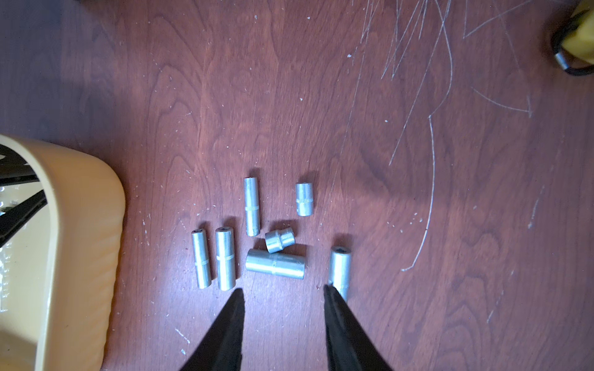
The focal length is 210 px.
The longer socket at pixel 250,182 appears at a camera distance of 17cm.
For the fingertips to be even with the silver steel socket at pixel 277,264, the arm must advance 6cm.
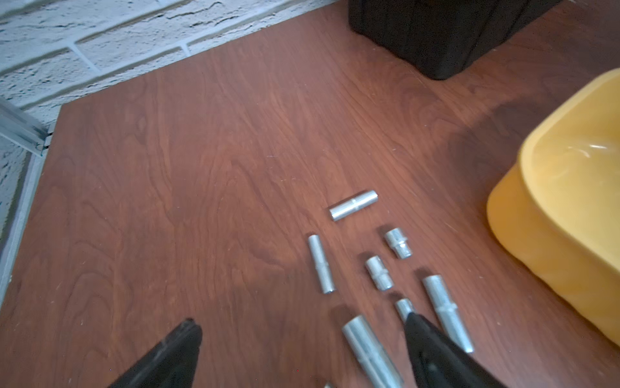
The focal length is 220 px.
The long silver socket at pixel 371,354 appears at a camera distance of 15cm.
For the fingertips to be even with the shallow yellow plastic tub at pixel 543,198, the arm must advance 5cm.
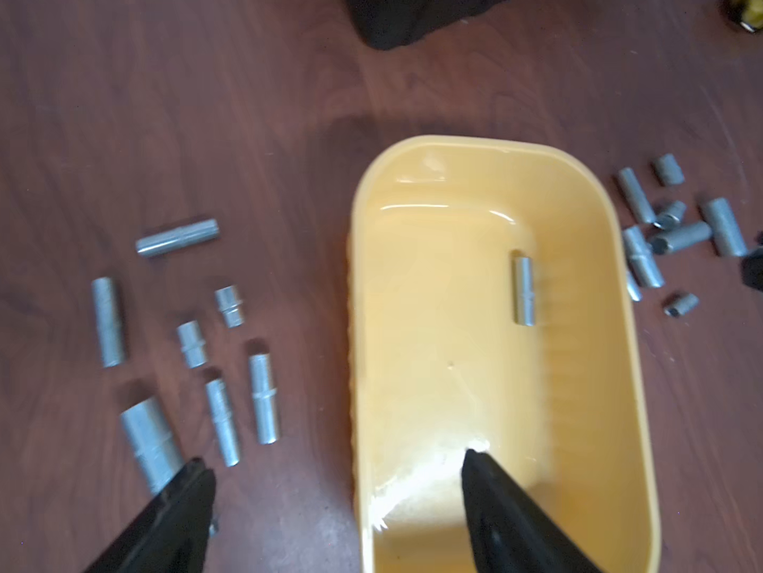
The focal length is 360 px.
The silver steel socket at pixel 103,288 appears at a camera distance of 20cm.
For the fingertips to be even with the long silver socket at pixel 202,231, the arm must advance 14cm.
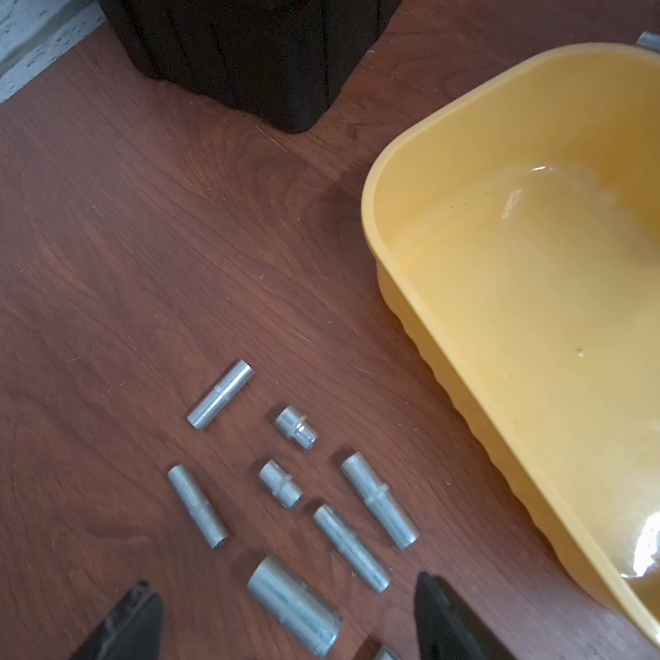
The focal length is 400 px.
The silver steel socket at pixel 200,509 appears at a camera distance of 22cm.
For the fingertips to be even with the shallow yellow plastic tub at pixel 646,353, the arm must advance 13cm.
